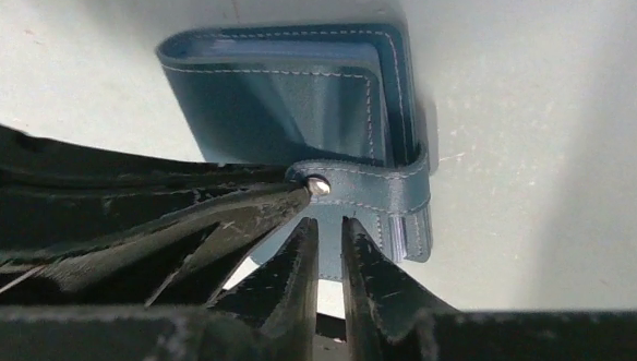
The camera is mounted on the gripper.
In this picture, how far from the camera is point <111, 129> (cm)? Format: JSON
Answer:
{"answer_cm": 20.8}
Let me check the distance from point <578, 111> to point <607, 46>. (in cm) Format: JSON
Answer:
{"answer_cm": 2.0}
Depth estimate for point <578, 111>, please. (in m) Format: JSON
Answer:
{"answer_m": 0.126}
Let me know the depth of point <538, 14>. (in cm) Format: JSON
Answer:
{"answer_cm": 11.2}
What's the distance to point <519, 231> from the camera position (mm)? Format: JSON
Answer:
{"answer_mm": 165}
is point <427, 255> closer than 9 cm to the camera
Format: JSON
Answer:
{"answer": false}
